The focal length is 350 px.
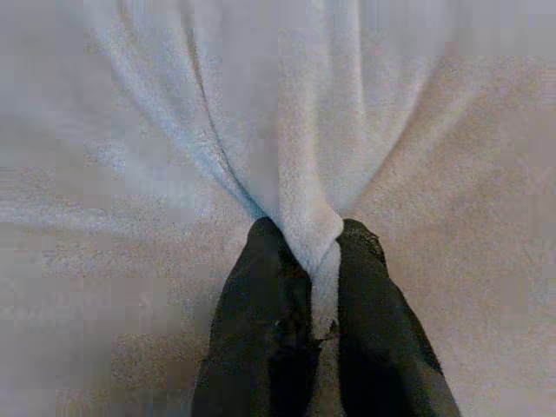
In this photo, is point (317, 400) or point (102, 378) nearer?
point (317, 400)

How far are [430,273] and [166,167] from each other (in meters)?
0.081

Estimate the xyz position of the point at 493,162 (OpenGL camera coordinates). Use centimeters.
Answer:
(6.1, 1.3, -9.9)

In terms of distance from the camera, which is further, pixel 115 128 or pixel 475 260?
pixel 115 128

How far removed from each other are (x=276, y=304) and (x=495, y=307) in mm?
61

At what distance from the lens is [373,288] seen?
0.204 ft

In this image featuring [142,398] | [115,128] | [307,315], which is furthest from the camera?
[115,128]

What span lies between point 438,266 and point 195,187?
0.071m

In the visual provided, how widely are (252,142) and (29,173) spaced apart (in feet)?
0.225

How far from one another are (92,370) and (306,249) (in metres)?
0.062

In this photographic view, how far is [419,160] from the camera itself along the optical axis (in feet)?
0.326

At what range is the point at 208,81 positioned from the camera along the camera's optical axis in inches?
4.13

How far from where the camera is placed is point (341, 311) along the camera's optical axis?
0.204 ft

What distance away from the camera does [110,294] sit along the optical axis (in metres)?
0.095

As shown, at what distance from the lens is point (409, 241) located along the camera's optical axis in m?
0.092

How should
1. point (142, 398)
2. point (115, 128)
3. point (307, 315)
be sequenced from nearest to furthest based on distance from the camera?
point (307, 315), point (142, 398), point (115, 128)

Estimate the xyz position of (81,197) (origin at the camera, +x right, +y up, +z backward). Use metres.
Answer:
(-0.060, 0.003, -0.105)

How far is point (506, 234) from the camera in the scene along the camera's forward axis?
9.2 cm

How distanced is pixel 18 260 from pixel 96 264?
0.020m

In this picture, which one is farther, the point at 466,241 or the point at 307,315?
the point at 466,241

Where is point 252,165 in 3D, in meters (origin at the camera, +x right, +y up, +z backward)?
(-0.007, 0.011, -0.097)

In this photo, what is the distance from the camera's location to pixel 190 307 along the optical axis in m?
0.097

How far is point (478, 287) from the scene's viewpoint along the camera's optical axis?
0.288ft
